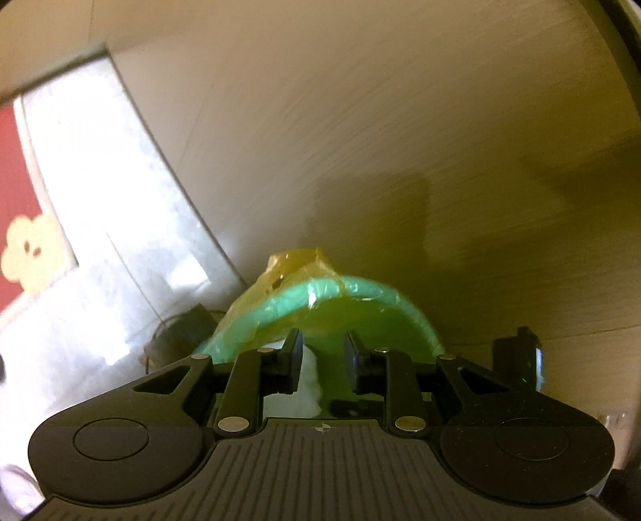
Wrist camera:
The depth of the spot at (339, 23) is 0.185 metres.
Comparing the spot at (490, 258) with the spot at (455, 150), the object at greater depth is the spot at (490, 258).
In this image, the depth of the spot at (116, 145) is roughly 0.523 metres.
